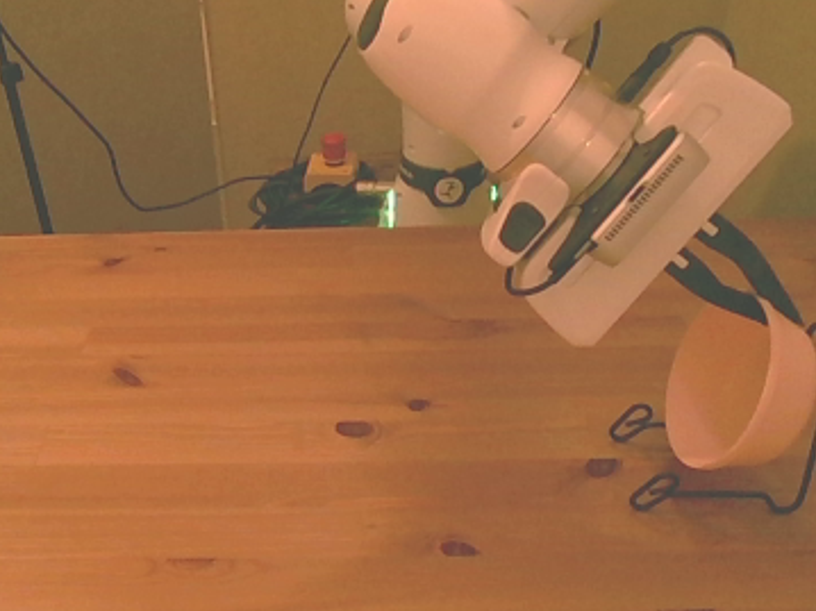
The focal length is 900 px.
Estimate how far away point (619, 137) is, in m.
0.55
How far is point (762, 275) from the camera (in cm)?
58.1
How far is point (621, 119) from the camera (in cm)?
54.8
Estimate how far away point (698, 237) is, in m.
0.58
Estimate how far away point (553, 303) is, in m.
0.59
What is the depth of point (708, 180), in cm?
56.4
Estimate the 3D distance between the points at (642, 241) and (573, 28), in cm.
14.4
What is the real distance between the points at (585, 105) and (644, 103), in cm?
5.4
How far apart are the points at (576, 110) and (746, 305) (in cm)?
17.7
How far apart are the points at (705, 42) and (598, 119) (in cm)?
8.9
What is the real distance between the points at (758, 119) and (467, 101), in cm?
17.9
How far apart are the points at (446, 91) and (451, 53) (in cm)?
2.3
